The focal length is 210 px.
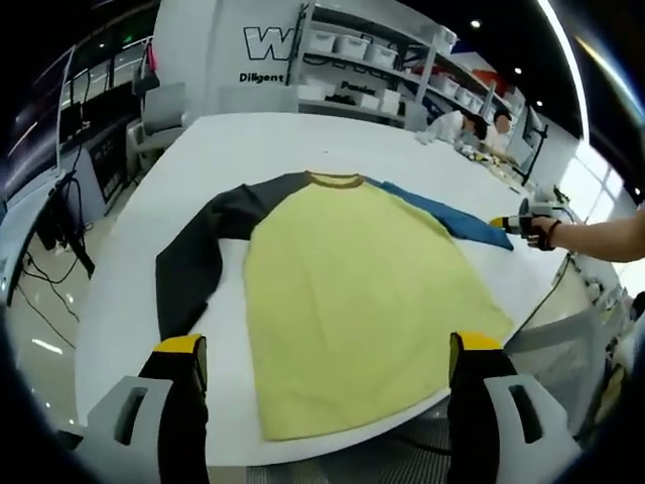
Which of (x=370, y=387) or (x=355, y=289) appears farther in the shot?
(x=355, y=289)

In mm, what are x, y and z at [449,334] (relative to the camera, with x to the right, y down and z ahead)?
(155, 116, 220)

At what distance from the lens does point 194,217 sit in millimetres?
272

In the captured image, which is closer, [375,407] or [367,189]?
[375,407]

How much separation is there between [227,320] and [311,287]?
0.102 metres

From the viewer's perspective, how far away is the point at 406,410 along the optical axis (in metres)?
0.152

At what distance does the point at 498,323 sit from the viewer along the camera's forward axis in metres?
0.237

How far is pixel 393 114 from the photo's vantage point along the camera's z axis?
7.028 ft

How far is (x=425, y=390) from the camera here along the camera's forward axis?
0.167 m

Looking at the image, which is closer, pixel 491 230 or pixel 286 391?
pixel 286 391

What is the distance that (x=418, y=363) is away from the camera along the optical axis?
0.625ft

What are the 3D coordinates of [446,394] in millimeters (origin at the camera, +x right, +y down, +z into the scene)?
(132, 167, 163)

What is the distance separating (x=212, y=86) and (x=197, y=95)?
201 millimetres

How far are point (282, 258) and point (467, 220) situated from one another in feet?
1.378

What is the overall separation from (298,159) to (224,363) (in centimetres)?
46.2

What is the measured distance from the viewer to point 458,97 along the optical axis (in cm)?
217.0

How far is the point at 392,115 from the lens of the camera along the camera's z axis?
6.933 ft

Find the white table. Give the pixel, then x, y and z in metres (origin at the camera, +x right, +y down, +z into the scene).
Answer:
[262, 136], at (-0.206, -0.335, 0.598)
